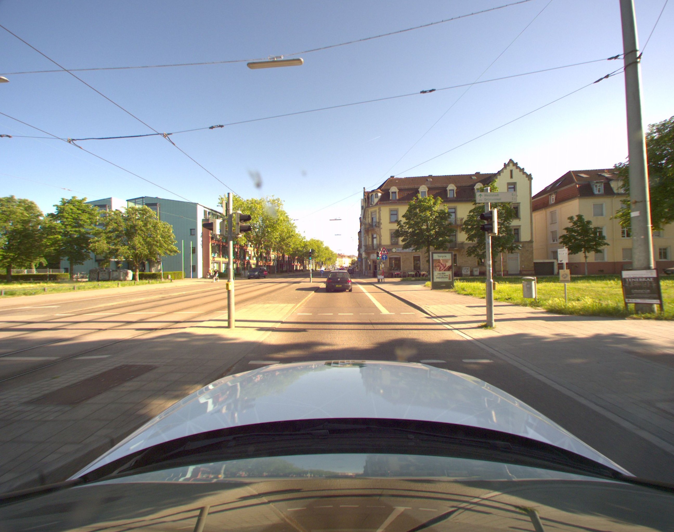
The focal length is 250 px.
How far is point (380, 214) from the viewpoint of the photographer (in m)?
40.1

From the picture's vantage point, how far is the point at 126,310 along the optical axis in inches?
392

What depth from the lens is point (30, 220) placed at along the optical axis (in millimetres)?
31455

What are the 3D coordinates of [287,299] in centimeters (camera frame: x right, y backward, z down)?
(-251, -1175, 161)

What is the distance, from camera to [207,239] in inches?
1798

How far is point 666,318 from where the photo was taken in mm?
6181

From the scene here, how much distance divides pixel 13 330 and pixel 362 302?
35.5 ft

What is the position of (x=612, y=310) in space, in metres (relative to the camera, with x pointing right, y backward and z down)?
(7.35, -6.85, 1.24)

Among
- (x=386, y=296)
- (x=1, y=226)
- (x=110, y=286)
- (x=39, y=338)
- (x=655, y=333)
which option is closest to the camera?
(x=655, y=333)

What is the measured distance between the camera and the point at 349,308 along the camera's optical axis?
9659 millimetres

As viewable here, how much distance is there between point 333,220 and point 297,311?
26.3 metres

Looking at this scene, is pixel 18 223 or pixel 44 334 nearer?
pixel 44 334

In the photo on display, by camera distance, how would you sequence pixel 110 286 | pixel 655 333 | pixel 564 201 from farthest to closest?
pixel 564 201, pixel 110 286, pixel 655 333

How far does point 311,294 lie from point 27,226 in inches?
1722

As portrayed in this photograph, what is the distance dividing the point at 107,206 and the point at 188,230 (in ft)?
51.6

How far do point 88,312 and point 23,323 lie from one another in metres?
1.82

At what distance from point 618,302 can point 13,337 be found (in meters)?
16.0

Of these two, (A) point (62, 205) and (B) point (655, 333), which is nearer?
(B) point (655, 333)

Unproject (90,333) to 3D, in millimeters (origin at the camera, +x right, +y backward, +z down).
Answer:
(-6279, -6313, 1714)

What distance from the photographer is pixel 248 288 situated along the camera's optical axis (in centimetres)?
2013

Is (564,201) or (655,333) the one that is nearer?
(655,333)

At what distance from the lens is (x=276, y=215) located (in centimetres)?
4995

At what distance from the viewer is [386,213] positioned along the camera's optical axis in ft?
131
